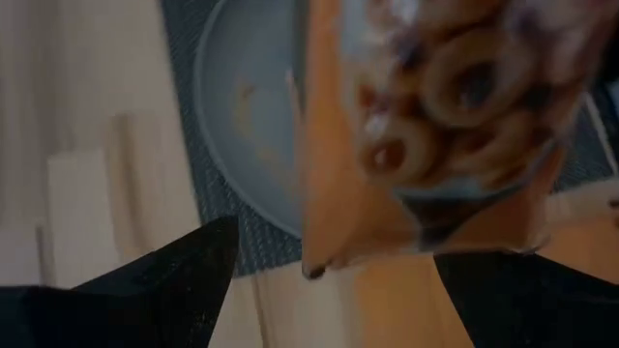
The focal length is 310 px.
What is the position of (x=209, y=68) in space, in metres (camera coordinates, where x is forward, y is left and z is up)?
(0.248, 0.081, 0.086)

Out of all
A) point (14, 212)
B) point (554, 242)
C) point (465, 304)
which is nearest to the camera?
point (465, 304)

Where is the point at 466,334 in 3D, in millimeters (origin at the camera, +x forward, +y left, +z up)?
(241, -120, -123)

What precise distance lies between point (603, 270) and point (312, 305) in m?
0.245

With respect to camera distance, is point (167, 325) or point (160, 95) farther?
point (160, 95)

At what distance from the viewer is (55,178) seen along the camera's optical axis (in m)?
0.234

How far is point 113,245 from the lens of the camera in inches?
9.09

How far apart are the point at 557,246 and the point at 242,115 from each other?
0.285 meters

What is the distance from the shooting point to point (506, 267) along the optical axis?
73 mm

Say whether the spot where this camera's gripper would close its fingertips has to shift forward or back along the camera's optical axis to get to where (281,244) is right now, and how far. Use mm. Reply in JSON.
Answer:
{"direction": "forward", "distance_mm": 133}

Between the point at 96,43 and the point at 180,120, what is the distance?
3.77 inches

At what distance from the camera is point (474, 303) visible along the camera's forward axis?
3.34 inches

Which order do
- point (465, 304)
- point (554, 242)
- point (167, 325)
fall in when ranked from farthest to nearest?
point (554, 242)
point (465, 304)
point (167, 325)

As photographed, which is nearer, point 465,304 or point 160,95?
point 465,304

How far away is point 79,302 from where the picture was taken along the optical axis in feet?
0.140

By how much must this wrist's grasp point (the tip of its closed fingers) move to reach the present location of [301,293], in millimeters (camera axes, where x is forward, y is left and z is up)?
(129, 18, -70)

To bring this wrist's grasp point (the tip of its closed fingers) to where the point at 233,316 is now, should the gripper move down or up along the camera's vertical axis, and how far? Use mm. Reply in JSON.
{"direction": "down", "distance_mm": 85}

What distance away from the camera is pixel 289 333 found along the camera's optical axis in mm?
233

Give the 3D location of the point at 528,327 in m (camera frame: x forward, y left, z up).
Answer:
(0.067, -0.047, -0.033)

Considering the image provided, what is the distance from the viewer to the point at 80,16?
10.10 inches

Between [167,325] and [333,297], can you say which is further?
[333,297]

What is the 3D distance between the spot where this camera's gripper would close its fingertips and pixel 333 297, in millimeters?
150

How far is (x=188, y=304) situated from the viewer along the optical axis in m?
0.072

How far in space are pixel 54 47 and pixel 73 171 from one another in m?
0.105

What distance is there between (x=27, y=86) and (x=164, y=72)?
0.104 m

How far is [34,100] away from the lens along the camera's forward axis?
242mm

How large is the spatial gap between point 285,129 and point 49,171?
0.182 meters
